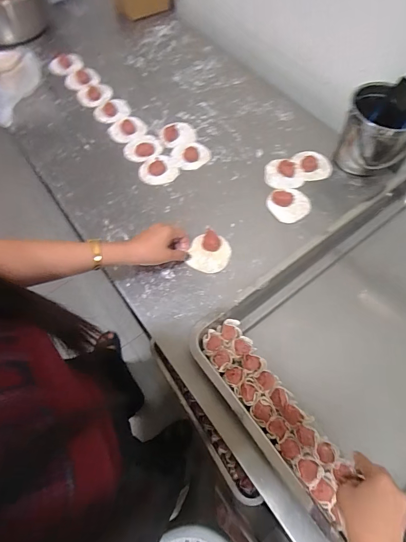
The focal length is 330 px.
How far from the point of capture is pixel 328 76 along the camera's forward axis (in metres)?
0.82

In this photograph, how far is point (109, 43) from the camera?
0.95 metres

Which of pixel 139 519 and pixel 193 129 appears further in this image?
pixel 139 519

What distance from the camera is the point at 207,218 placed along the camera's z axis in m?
0.66

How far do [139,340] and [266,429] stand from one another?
3.093 ft

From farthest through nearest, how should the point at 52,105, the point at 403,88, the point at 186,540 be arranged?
the point at 52,105 > the point at 186,540 > the point at 403,88

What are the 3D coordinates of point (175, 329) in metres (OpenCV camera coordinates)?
(-0.046, 0.097, 0.563)

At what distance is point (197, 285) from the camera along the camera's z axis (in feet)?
1.96

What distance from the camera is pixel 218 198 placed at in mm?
686

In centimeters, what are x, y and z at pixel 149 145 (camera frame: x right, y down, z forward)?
(-12.2, -28.6, 75.3)

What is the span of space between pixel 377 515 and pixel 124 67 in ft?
3.46

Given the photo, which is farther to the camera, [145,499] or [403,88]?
[145,499]

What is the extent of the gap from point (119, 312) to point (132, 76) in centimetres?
83.6

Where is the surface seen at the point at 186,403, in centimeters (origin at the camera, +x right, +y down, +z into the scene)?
(-3.4, 28.4, 72.2)

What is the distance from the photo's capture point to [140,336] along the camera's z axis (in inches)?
52.91

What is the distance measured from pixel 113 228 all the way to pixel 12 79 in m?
0.49

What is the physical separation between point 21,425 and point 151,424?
42.17 inches

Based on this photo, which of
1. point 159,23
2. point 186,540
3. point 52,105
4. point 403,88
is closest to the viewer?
point 403,88

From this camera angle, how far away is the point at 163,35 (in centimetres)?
94.8

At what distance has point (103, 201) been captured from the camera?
68.5 cm

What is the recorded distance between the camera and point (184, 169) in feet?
2.37

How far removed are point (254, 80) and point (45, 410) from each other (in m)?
0.90

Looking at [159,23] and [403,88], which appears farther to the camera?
[159,23]
